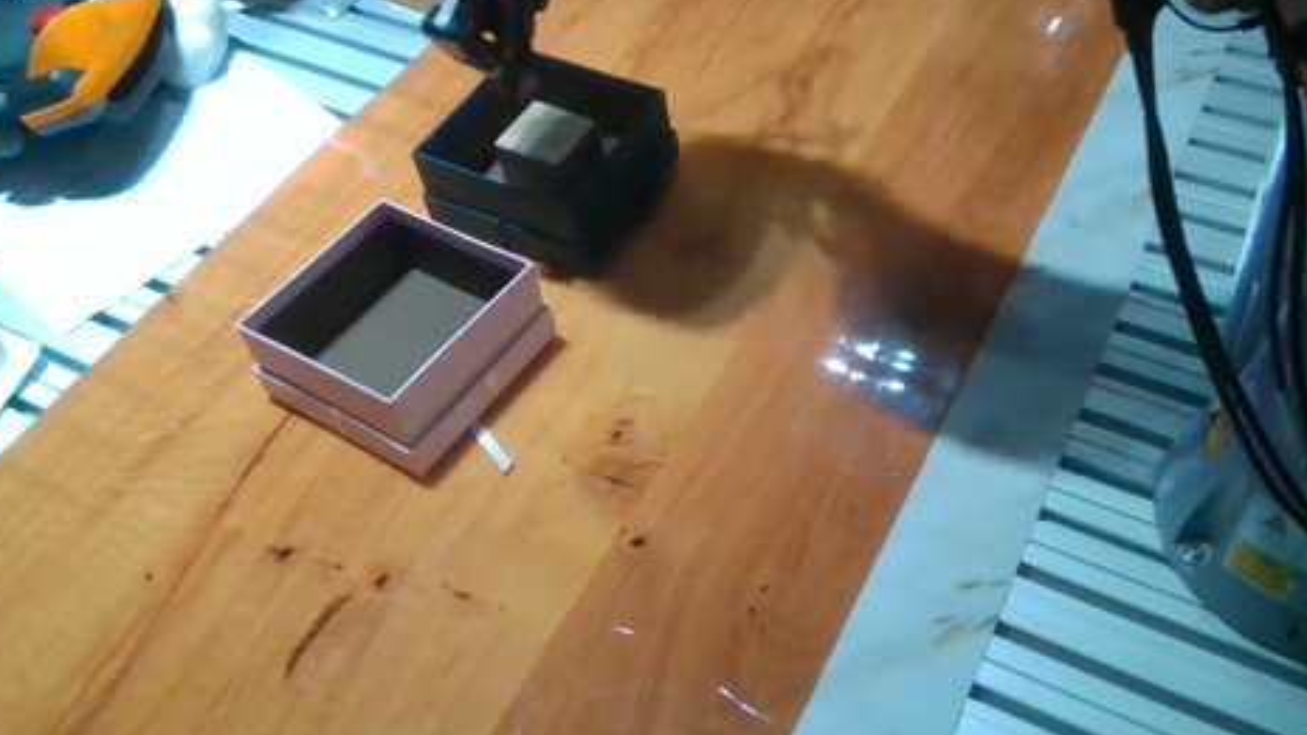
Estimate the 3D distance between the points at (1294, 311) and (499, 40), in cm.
54.7
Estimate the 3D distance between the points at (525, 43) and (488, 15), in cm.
5.3
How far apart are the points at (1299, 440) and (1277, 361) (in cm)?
4.3
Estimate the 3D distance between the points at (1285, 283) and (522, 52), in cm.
55.4
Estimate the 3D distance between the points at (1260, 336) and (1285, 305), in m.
0.023
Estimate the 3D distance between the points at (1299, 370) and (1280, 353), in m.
0.016
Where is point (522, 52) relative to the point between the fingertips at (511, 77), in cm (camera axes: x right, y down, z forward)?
0.9, -1.8, -0.3
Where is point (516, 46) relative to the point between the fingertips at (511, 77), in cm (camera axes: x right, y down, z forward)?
0.5, -2.2, -0.5
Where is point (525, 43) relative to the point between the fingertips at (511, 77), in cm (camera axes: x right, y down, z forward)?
1.3, -2.3, -1.1
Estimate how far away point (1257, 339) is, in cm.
71.8
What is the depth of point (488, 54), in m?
0.906
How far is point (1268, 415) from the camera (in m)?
0.706
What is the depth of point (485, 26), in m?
0.891
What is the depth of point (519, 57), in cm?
96.1
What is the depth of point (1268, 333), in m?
0.709
